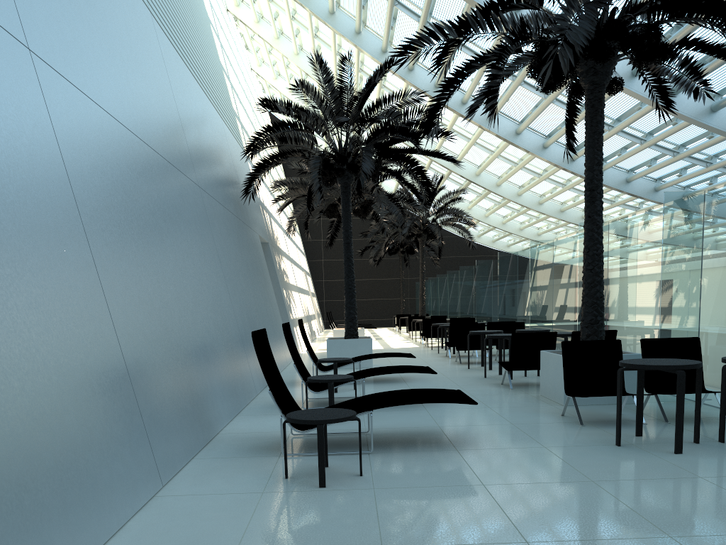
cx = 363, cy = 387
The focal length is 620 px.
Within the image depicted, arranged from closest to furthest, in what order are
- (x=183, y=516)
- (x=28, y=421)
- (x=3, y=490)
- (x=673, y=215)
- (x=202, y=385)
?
(x=3, y=490)
(x=28, y=421)
(x=183, y=516)
(x=202, y=385)
(x=673, y=215)

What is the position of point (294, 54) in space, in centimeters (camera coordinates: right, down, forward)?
(-271, -1316, 2448)

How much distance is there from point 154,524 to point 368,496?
4.77 ft

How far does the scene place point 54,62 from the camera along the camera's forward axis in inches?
188

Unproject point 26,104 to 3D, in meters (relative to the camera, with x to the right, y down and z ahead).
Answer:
(-2.23, -1.87, 4.09)

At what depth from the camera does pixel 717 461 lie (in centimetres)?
508

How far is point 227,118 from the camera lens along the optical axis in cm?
1526

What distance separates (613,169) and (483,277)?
17.9 feet

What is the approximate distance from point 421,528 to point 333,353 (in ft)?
32.6

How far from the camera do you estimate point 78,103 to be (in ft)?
16.6

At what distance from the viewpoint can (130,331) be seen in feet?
16.2

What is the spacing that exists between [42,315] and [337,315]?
115 feet

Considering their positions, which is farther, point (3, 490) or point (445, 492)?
point (445, 492)

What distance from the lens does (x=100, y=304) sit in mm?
4471

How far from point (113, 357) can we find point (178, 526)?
138cm

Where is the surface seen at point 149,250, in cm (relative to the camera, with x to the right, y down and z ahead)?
(-207, -133, 599)

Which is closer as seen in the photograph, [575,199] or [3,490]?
[3,490]

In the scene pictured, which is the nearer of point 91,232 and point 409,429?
point 91,232

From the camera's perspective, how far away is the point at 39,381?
3.37 metres

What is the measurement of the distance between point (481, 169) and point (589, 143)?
17.2 m

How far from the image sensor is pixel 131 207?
18.9ft

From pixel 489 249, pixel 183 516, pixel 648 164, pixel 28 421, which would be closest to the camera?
pixel 28 421

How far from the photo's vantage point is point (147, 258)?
19.3ft
